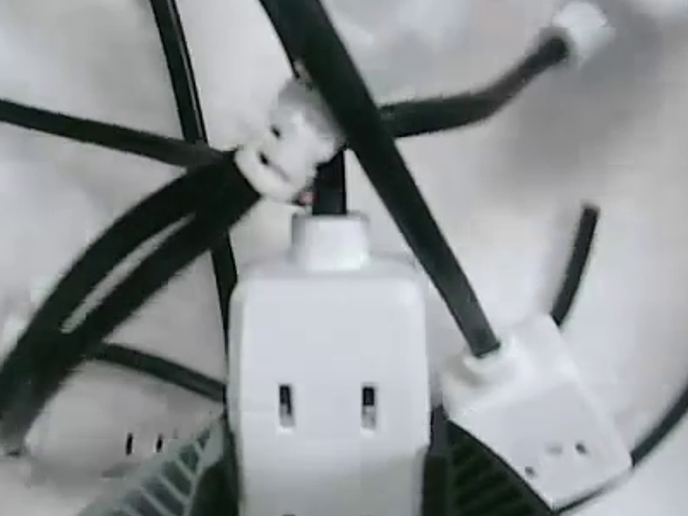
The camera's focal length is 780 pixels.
> Work out which of the white outlet block at (326, 420) and the spot at pixel (539, 0) is closer to the camera. Tell me briefly.
Going with the white outlet block at (326, 420).
> Which is the more distant of the spot at pixel (321, 348) and the spot at pixel (177, 379)? Tell me briefly.
It would be the spot at pixel (177, 379).
> Which one is more in the foreground, the spot at pixel (539, 30) or the spot at pixel (177, 390)? Tell me briefly.
That's the spot at pixel (539, 30).
> Camera distance of the spot at pixel (344, 323) (millimetres)? No need to be exact. Tell me briefly.
About 115 mm.
> is the spot at pixel (193, 513) closer than 60 mm to the camera
no
> Distance from the spot at pixel (539, 30) to the white outlet block at (326, 420) (millimetres)? No need to be exact. Tell me briefly.
92 mm
> Taking depth into account, what's the distance between the spot at pixel (177, 390) and the spot at pixel (177, 379) (millimetres)? No need to be exact. Tell me briefly.
roughly 5 mm
